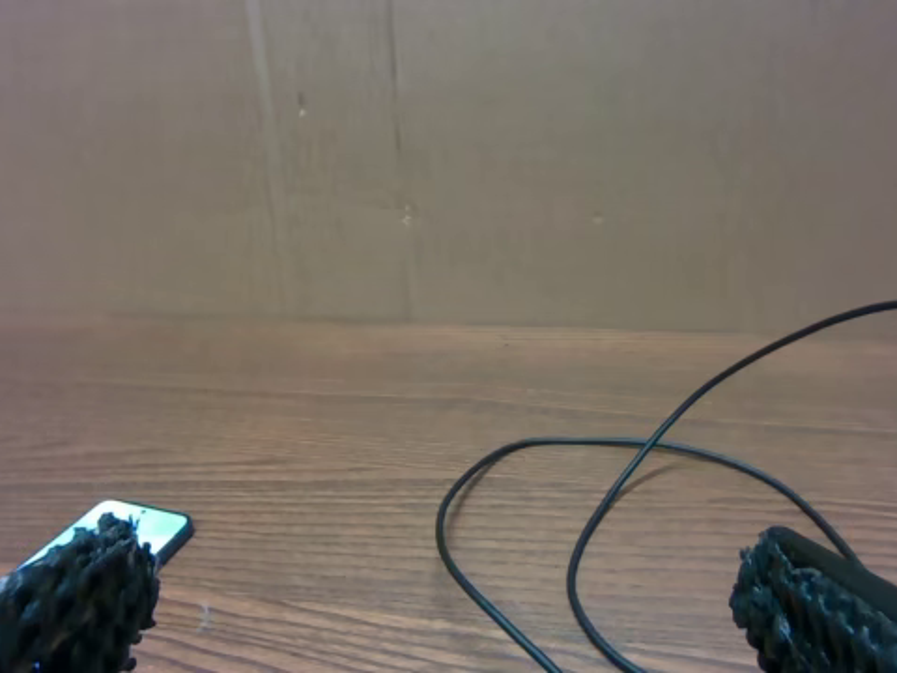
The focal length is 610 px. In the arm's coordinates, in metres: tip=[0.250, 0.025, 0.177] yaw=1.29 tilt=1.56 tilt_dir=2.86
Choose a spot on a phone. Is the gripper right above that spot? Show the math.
Phone: at (163, 526)
Spot straight below the gripper: below the image
Error right in the image ≈ -0.192 m
Error up in the image ≈ 0.213 m
Image right, in the arm's axes = (cos(yaw), sin(yaw)) = (cos(1.29), sin(1.29)) = (0.277, 0.961)
Image up, in the arm's axes = (-sin(yaw), cos(yaw)) = (-0.961, 0.277)
Move = error right * image right + error up * image up = -0.192 * (0.277, 0.961) + 0.213 * (-0.961, 0.277) = (-0.258, -0.126) m
Target = tip + move = (0.250, 0.025) + (-0.258, -0.126) = (-0.008, -0.101) m
Distance to move = sqrt((-0.258)^2 + (-0.126)^2) = 0.287 m
Lined up (within 0.02 m)? 0.287 >= 0.02, so no
